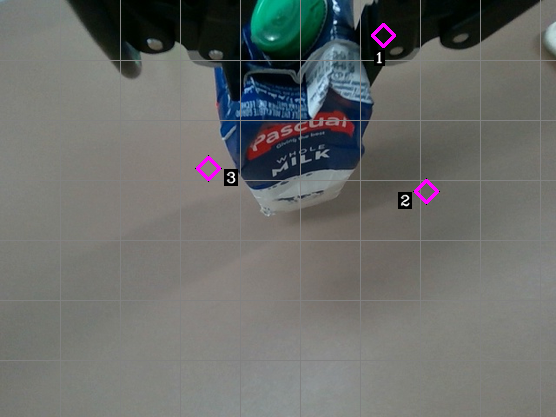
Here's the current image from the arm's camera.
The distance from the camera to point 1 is 4.1 inches.
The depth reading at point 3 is 17.3 inches.
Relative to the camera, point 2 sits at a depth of 15.4 inches.
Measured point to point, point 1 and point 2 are 12.7 inches apart.
